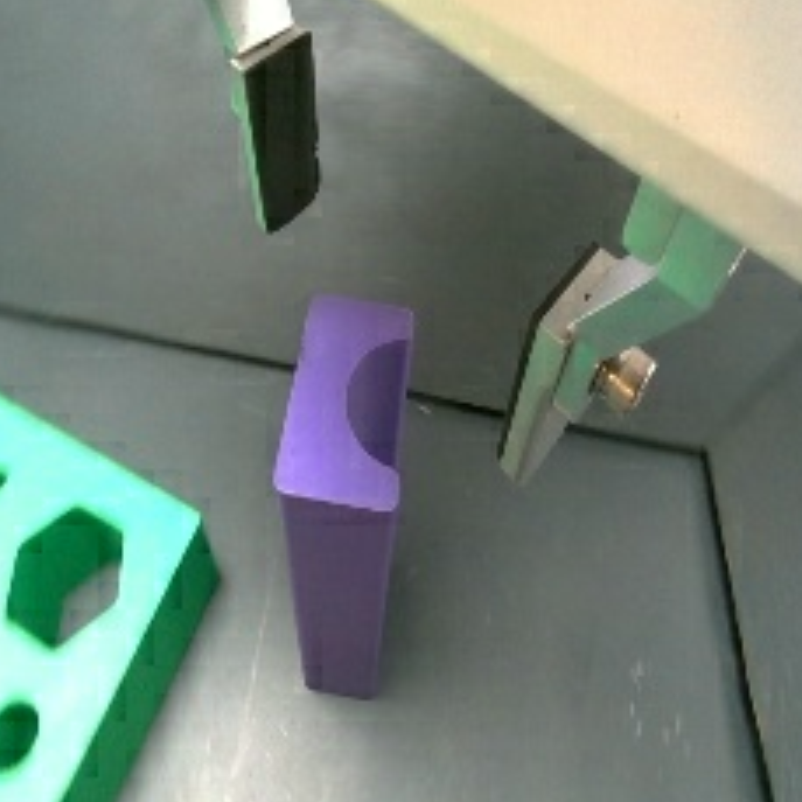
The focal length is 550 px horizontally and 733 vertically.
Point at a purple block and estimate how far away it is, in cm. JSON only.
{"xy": [337, 481], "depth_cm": 15.4}
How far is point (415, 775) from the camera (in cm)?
25.7
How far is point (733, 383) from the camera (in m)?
0.326
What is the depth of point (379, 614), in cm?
20.0
